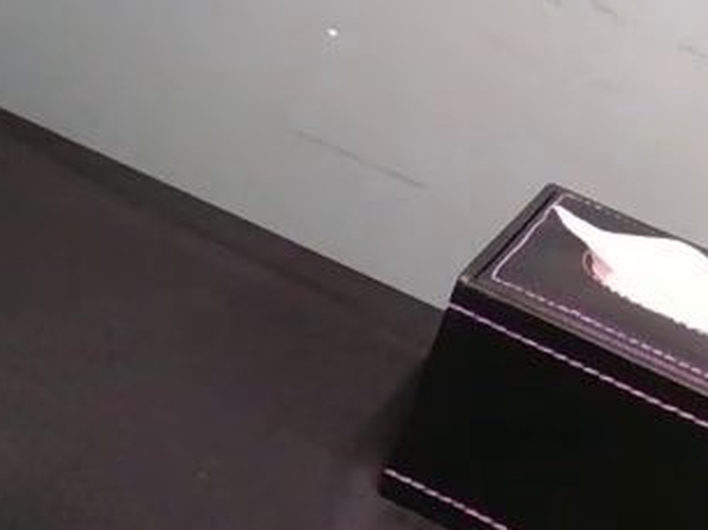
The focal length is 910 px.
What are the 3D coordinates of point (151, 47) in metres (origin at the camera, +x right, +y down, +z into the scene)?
(-0.172, -0.187, 0.808)

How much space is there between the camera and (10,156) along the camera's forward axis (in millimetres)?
493

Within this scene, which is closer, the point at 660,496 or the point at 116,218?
the point at 660,496

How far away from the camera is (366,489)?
1.119ft

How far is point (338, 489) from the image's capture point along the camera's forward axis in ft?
1.105

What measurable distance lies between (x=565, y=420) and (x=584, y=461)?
0.016m

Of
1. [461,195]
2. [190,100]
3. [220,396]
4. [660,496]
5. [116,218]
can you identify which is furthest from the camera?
[190,100]

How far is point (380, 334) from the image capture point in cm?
43.8

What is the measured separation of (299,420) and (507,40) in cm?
40.9

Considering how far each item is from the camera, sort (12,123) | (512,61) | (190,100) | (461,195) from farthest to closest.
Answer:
(190,100) → (461,195) → (512,61) → (12,123)

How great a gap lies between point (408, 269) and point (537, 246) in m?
0.441

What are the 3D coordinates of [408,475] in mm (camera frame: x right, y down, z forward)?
(20, 77, 332)

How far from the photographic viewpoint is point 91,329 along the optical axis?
383 millimetres

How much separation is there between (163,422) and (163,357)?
4.0cm

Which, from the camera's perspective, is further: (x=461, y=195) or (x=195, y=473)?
(x=461, y=195)

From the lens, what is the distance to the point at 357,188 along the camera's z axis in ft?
2.526

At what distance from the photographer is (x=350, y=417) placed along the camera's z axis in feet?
1.232

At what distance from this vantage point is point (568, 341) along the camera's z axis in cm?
28.8

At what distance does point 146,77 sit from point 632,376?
24.92 inches

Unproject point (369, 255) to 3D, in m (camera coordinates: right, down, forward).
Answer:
(0.014, -0.008, 0.786)

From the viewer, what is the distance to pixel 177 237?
466mm

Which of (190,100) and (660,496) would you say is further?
(190,100)

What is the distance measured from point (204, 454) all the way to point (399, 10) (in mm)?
462
